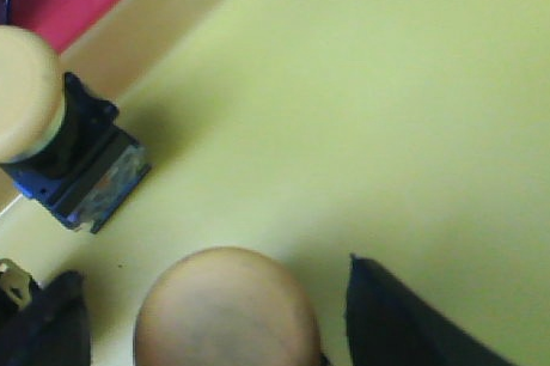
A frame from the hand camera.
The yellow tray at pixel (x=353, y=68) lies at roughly 21 cm from the camera.
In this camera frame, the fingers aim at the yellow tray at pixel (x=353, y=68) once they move up.
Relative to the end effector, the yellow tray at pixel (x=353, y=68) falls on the right.
